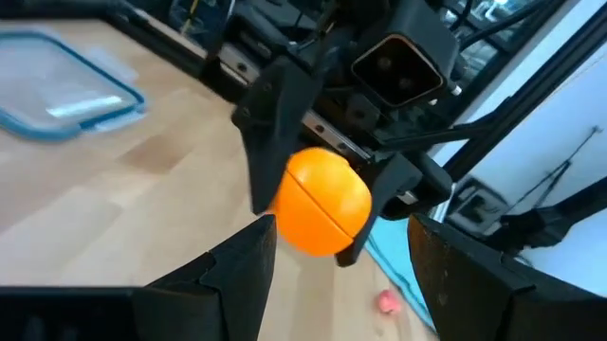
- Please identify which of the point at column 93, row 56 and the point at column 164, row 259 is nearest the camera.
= point at column 164, row 259
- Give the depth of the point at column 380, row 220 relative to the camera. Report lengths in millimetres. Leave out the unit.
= 541
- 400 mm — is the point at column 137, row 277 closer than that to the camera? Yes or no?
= Yes
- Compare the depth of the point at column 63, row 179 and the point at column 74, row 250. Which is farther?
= point at column 63, row 179
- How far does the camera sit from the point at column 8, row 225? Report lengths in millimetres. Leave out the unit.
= 221
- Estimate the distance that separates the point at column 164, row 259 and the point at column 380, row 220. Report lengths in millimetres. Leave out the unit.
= 373
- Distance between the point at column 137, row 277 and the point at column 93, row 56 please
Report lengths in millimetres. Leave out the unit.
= 360
